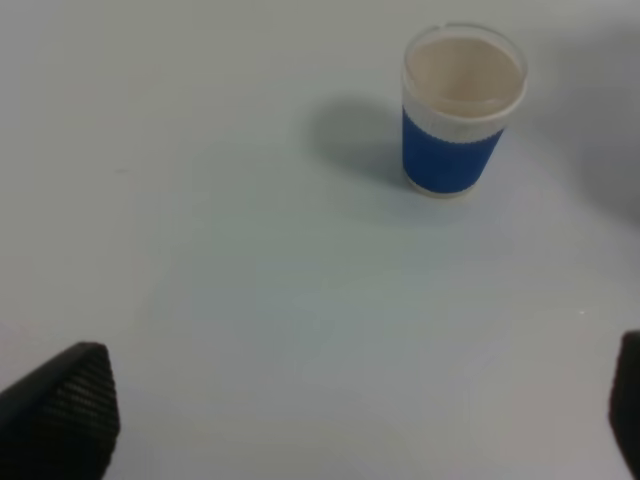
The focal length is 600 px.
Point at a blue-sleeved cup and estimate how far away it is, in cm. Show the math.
Location: (465, 70)
Edges: (465, 24), (465, 192)
Size in the image = 192 - 24 = 168 px
Physical size ~ 10.7 cm
Distance from the camera = focal length * physical size / size in the image = 600 * 10.7 / 168 = 38.2 cm
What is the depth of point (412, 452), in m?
0.325
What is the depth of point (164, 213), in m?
0.408
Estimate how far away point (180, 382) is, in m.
0.346
